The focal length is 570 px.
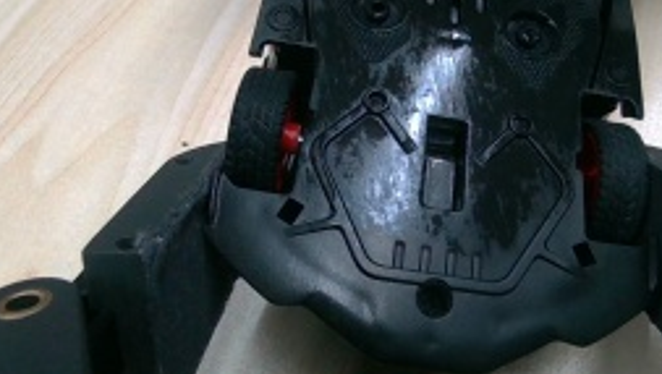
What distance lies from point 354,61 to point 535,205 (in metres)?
0.033

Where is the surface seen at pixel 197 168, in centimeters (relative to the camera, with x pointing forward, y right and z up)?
(8.7, -2.0, 0.3)

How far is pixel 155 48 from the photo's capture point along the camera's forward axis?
0.154 meters

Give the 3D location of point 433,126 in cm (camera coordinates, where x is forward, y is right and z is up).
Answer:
(7.9, 1.4, 0.9)

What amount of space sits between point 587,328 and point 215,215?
52mm

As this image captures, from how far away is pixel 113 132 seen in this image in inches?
5.63

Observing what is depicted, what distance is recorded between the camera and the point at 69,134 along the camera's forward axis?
14.6cm

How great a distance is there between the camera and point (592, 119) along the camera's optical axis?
0.278 feet

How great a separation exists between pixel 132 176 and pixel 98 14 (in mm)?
59

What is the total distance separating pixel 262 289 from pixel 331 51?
0.035 m

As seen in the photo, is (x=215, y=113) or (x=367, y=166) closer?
(x=367, y=166)

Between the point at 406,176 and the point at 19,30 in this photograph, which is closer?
the point at 406,176

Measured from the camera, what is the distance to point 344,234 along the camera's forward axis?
75mm

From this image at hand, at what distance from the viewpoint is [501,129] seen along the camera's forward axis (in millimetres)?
79

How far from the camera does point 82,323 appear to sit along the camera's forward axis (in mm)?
62

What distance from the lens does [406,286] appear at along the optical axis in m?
0.072

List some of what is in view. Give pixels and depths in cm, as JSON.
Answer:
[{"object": "black toy car", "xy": [451, 90], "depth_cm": 8.0}]
